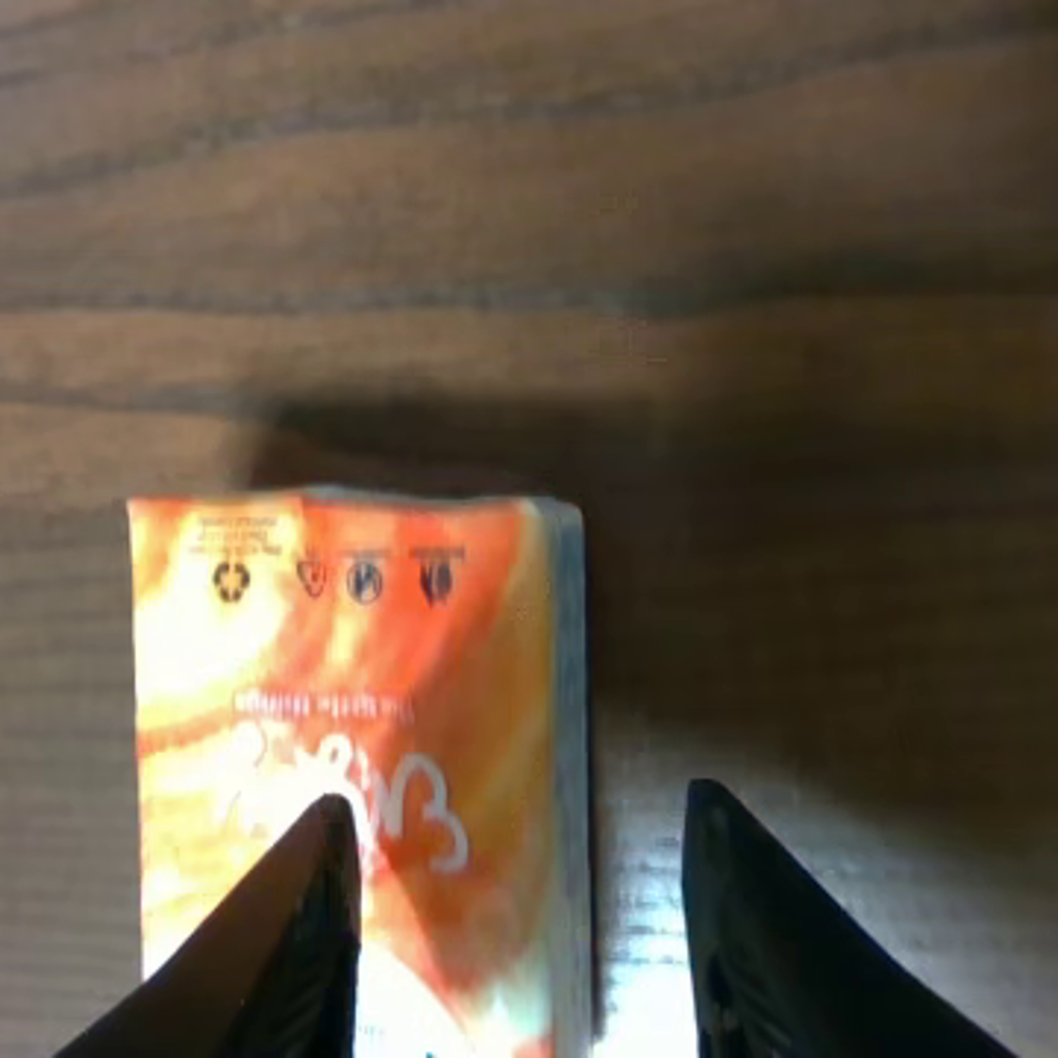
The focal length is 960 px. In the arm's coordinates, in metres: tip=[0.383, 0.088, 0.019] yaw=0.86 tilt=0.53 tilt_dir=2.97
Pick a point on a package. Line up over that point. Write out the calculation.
Package: pixel (362, 621)
Spot straight below the gripper: (508, 862)
Gap right in the picture ≈ -0.014 m
Gap up in the picture ≈ 0.024 m
Picture right, in the arm's axes = (cos(yaw), sin(yaw)) = (cos(0.86), sin(0.86)) = (0.652, 0.758)
Picture up, in the arm's axes = (-sin(yaw), cos(yaw)) = (-0.758, 0.652)
Move = gap right * picture right + gap up * picture up = -0.014 * (0.652, 0.758) + 0.024 * (-0.758, 0.652) = (-0.027, 0.005) m
Target = tip + move = (0.383, 0.088) + (-0.027, 0.005) = (0.356, 0.093) m
Distance to move = sqrt((-0.027)^2 + 0.005^2) = 0.027 m
Already lined up (within 0.02 m)? 0.027 >= 0.02, so no
